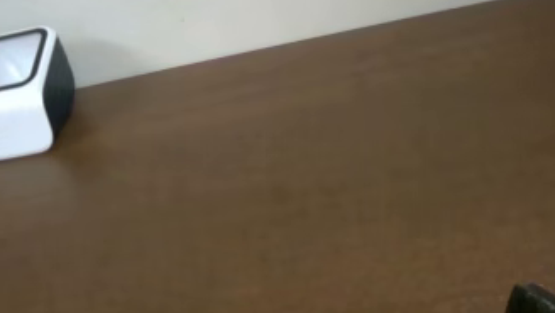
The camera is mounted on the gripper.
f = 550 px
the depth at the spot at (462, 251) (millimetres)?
329mm

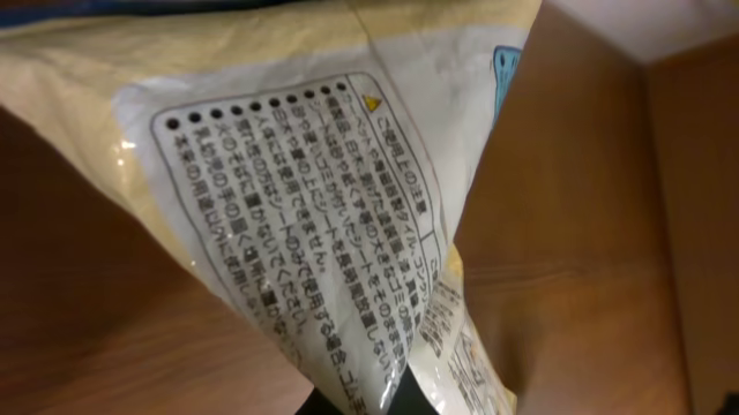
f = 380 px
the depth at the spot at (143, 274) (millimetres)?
213mm

